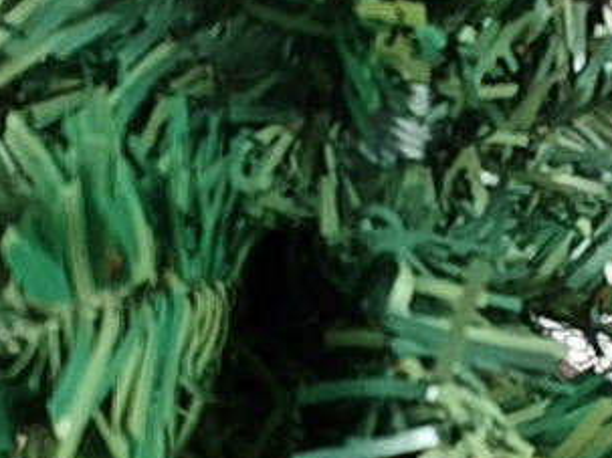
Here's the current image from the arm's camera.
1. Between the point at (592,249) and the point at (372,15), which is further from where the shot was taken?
point at (592,249)
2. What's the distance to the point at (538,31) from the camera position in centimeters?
9.0
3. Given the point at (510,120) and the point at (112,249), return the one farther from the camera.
point at (510,120)
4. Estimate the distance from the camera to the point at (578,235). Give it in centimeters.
9.5
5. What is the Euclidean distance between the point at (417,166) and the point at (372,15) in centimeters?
2.5
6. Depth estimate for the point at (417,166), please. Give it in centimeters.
8.8
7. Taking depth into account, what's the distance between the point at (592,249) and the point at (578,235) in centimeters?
0.6
